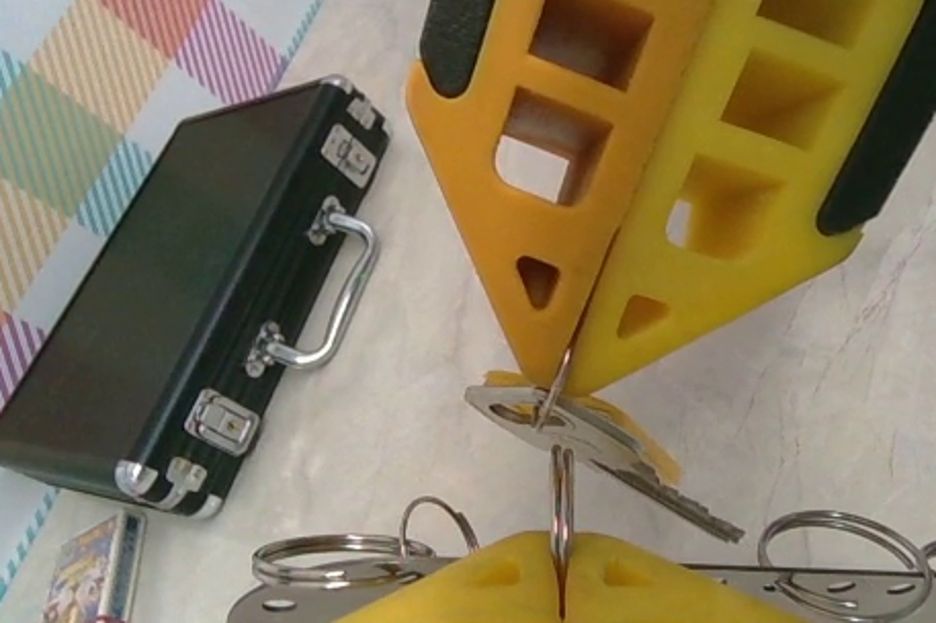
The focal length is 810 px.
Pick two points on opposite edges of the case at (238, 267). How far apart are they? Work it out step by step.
Actual size ≈ 29.7 cm
Edges: (99, 494), (350, 86)
Size in the image = √((350 − 99)² + (494 − 86)²) = 479 px
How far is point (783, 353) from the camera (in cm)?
33.3
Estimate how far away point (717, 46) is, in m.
0.080
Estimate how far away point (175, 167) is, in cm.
61.6
